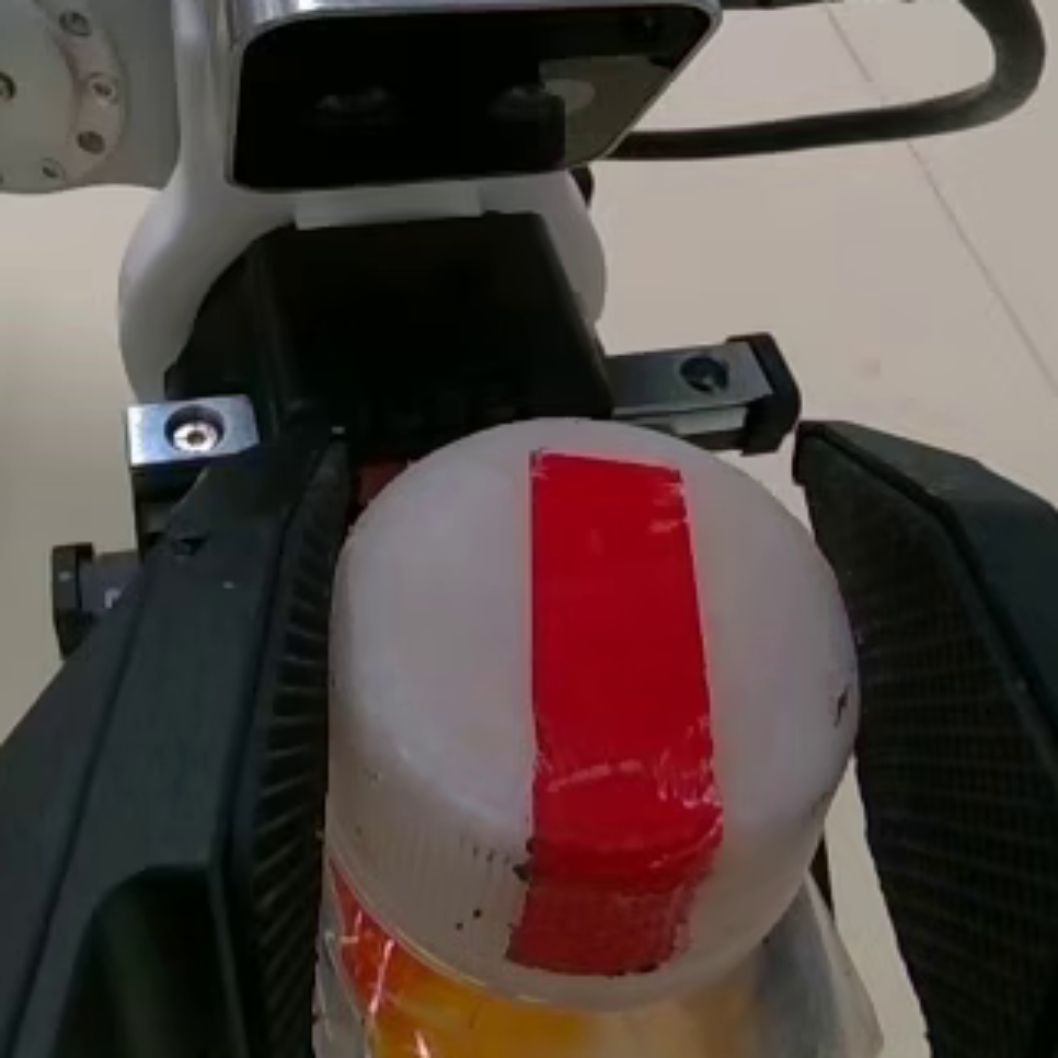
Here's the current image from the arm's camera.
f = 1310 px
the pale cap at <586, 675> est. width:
3.2 cm.
